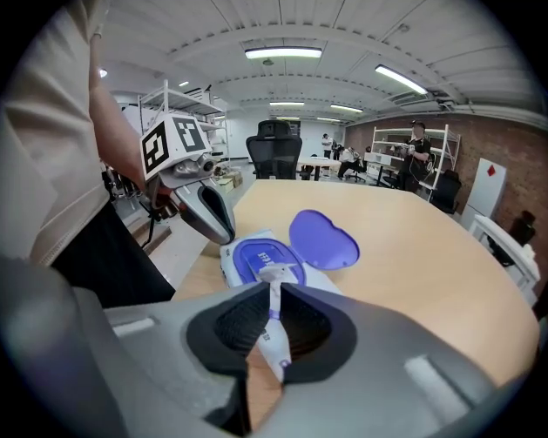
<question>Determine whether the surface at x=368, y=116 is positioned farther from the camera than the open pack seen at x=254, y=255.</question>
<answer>yes</answer>
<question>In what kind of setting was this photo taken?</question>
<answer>The photo was taken in a large indoor workspace with tables, chairs and shelving.</answer>
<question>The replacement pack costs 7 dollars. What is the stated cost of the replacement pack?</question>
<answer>The replacement pack costs 7 dollars.</answer>
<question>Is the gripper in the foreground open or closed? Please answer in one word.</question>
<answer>Closed</answer>
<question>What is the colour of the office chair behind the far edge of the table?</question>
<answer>Black</answer>
